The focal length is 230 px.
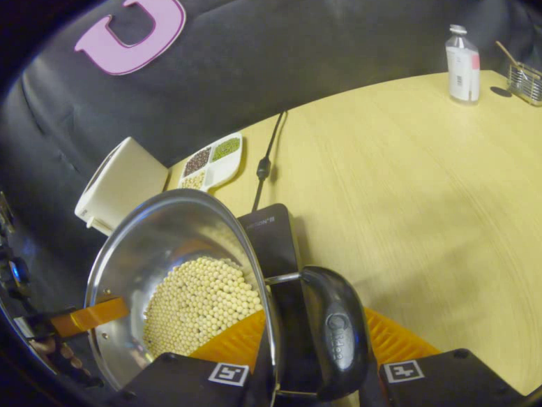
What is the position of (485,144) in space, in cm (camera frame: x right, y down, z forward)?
(30.6, -10.8, 20.3)

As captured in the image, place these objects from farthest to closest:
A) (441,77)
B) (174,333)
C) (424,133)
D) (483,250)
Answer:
(441,77), (424,133), (174,333), (483,250)

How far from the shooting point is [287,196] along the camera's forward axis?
0.318 meters

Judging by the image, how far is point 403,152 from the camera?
0.267 m

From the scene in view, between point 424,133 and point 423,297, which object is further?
point 424,133

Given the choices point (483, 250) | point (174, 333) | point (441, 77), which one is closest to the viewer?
point (483, 250)

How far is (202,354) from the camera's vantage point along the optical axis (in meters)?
0.079

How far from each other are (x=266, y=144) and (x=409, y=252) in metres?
0.335

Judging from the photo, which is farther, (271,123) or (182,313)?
(271,123)

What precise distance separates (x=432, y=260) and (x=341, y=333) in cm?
16.2

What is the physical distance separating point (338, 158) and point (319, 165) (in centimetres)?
3.2

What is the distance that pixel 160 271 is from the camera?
0.797 feet

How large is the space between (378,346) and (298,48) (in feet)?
1.641

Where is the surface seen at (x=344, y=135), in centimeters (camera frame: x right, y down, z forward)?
(11.8, -13.1, 34.2)

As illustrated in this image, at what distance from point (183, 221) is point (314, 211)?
0.159 meters

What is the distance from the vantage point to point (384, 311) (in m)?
0.169

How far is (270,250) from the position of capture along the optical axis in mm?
209

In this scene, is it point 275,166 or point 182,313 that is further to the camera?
point 275,166

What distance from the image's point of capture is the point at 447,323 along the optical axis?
0.419ft

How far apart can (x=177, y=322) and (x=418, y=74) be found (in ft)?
2.248

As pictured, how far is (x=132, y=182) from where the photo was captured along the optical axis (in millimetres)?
411

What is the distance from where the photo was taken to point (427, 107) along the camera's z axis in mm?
297

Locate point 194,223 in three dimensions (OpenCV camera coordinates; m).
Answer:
(-0.073, 0.020, 0.202)
